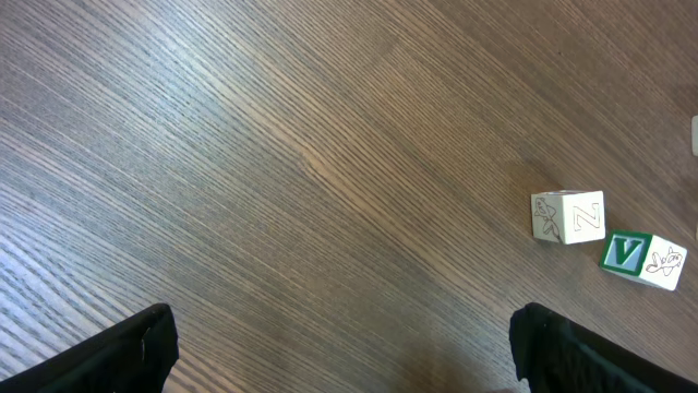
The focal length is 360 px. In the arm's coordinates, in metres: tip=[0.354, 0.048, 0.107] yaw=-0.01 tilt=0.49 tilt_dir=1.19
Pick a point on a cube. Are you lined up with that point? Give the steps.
Cube: at (568, 211)
Where the gripper would land: (310, 252)
Offset right in the picture ≈ 0.152 m
Offset up in the picture ≈ 0.027 m
Picture right, in the arm's axes = (cos(yaw), sin(yaw)) = (cos(-0.01), sin(-0.01)) = (1.000, -0.010)
Picture up, in the arm's axes = (-sin(yaw), cos(yaw)) = (0.010, 1.000)
Move = offset right · picture right + offset up · picture up = 0.152 · (1.000, -0.010) + 0.027 · (0.010, 1.000) = (0.152, 0.025) m
Goal = tip + move = (0.354, 0.048) + (0.152, 0.025) = (0.506, 0.073) m
Distance to move = √(0.152² + 0.025²) = 0.154 m
Lined up (within 0.02 m)? 0.154 ≥ 0.02, so no
